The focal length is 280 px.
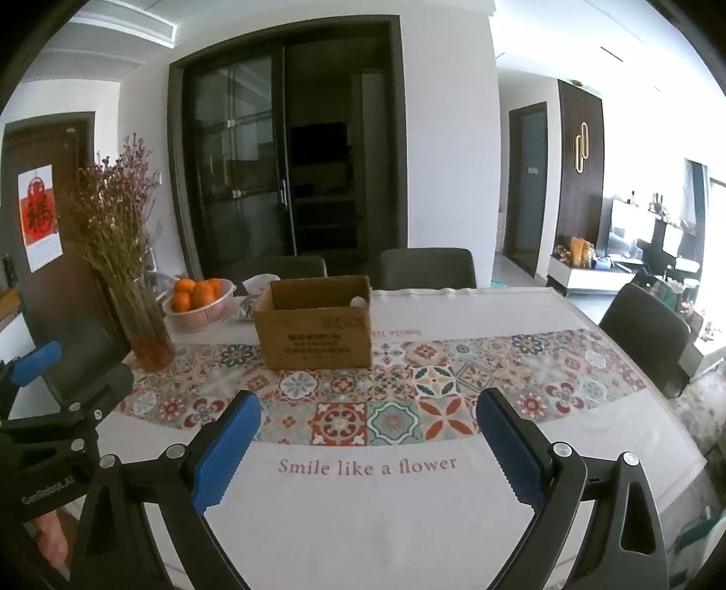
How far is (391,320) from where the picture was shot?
30.04 inches

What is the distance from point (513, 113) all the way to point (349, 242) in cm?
301.9

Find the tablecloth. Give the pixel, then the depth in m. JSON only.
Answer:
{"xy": [363, 521], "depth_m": 0.300}

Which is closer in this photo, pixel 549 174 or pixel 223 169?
pixel 223 169

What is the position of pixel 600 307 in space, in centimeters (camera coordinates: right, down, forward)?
(239.5, -5.8, 213.3)

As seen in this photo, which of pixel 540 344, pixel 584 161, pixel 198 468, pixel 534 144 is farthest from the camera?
pixel 534 144

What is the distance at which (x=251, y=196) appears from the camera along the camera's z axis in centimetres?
163.4

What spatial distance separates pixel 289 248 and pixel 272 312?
1388mm

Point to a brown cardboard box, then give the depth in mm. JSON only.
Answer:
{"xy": [317, 336], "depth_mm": 544}

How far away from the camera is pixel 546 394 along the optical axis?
474mm

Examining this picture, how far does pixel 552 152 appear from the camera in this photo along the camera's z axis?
208.5cm

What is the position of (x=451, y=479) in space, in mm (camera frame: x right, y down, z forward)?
(125, 248, 350)

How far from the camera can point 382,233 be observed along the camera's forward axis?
1.868m

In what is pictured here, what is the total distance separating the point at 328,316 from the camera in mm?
522

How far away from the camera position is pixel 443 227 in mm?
1628

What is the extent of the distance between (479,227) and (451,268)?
2.807 ft

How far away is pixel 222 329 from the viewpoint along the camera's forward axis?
0.747 meters

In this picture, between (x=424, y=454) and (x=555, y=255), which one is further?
(x=555, y=255)

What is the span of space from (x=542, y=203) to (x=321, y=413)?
10.473 feet
